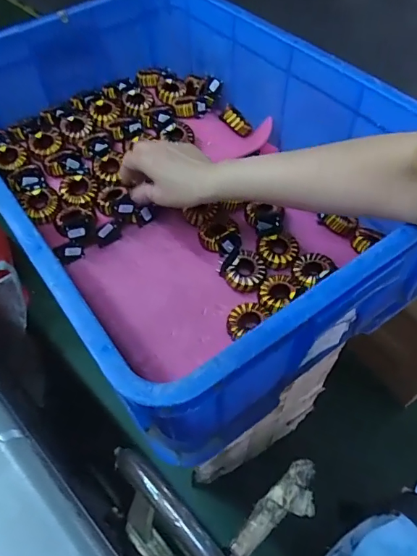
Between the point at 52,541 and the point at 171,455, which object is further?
the point at 171,455

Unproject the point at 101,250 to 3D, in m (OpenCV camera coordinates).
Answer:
(-0.140, -0.036, 0.572)

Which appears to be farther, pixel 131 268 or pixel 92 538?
pixel 131 268

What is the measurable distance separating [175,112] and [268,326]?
48.8 centimetres

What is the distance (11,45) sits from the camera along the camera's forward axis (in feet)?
2.103

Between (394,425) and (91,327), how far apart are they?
85.5 cm

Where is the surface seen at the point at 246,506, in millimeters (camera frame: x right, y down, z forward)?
(77, 460, 879)

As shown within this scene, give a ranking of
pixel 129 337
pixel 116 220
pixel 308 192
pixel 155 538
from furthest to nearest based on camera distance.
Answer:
pixel 116 220 > pixel 129 337 > pixel 308 192 > pixel 155 538

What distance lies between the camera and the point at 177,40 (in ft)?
2.470

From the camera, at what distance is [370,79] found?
0.493 m

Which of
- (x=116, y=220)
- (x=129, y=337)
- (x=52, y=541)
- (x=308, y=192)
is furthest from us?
(x=116, y=220)

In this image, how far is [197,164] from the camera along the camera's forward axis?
18.62 inches

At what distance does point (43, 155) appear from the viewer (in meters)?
0.640

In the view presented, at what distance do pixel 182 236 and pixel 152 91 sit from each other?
29.3 centimetres

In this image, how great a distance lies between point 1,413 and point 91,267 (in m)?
0.339

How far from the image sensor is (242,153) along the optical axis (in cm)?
66.2

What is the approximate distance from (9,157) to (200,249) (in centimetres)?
32.2

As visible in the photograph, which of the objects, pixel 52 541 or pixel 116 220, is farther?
pixel 116 220

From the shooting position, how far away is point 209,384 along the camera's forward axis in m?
0.292

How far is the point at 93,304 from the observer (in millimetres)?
527

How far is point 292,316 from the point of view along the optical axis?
321 millimetres

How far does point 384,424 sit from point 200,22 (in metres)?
0.873

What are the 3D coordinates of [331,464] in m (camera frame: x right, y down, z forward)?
(0.269, 0.409, 0.957)
